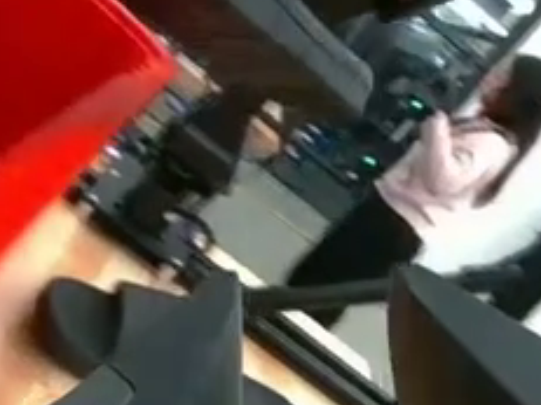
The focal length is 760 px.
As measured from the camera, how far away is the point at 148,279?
77.2 centimetres

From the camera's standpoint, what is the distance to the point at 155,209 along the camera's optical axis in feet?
2.673

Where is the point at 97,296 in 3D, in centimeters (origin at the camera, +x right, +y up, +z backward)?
(-13.9, -7.4, -60.7)

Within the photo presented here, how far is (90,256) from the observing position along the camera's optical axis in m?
0.719

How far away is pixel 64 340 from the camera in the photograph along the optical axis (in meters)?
0.540

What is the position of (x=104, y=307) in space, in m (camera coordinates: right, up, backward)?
(-0.131, -0.082, -0.598)

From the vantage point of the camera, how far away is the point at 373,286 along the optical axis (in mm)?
814

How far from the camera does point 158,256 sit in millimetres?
798

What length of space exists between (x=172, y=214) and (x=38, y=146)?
1.764 ft

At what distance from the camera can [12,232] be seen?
208 millimetres

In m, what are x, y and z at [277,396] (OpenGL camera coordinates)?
(0.006, -0.170, -0.675)

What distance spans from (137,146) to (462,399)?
0.828 meters

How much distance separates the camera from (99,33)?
61.0 centimetres

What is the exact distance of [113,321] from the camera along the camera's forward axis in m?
0.577
